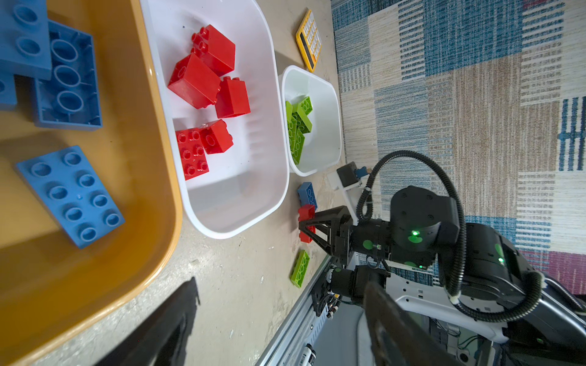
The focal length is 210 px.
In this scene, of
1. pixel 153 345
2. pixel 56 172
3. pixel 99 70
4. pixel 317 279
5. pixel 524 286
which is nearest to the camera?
pixel 153 345

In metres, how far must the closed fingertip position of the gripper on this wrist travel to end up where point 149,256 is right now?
0.118

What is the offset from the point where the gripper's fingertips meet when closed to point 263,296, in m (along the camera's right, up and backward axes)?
(-0.029, -0.136, -0.250)

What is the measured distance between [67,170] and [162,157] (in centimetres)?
6.1

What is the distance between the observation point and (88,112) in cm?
15.4

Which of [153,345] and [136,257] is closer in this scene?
[153,345]

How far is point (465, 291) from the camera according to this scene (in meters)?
0.255

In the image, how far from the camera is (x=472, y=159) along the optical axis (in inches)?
23.24

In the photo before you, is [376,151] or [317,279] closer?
[317,279]

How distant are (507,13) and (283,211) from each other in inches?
27.83

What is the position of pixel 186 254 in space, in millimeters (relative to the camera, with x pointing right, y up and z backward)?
(-109, -83, -234)

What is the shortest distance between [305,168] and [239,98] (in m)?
0.175

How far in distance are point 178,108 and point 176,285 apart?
183mm

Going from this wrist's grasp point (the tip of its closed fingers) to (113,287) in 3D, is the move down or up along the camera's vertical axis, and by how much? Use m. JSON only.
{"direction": "down", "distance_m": 0.019}

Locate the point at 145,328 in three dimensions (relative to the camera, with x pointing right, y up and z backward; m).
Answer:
(-0.045, -0.047, -0.068)

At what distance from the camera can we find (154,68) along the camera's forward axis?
0.487ft

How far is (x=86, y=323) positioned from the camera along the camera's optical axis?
0.116m

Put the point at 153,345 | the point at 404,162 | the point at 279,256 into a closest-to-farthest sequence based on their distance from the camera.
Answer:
the point at 153,345, the point at 279,256, the point at 404,162

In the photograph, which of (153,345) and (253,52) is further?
(253,52)

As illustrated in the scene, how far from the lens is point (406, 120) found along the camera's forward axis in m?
0.660

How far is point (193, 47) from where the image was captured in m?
0.237

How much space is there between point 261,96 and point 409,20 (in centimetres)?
61.0

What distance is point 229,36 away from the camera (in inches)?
10.95

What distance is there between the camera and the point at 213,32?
0.233 m

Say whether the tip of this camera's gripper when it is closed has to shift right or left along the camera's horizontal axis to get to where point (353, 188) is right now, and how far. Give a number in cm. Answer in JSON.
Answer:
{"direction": "right", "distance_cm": 12.0}

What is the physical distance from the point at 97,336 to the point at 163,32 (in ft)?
0.898

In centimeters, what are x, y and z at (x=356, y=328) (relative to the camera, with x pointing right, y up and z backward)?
(28.2, -53.2, -76.7)
